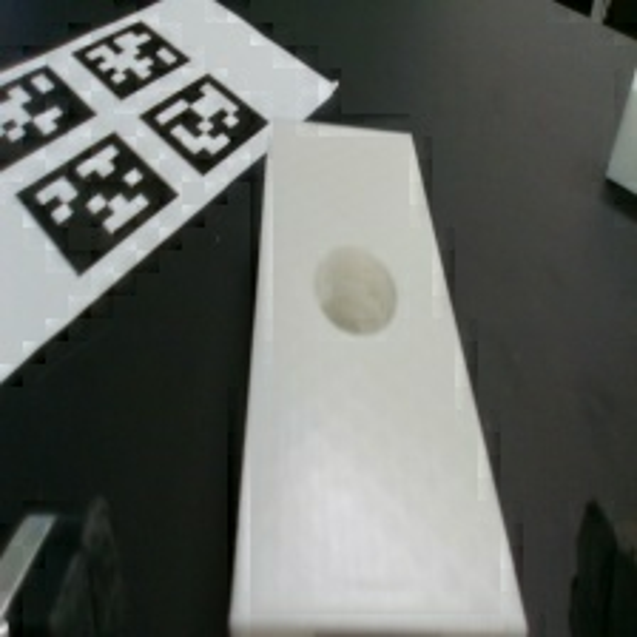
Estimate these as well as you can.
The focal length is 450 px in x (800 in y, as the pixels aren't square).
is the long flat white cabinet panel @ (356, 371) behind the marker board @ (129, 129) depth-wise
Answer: No
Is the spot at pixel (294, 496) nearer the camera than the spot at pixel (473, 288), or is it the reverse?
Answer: The spot at pixel (294, 496)
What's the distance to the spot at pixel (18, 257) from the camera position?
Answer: Approx. 0.17 m
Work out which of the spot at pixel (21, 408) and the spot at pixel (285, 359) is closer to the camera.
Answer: The spot at pixel (285, 359)
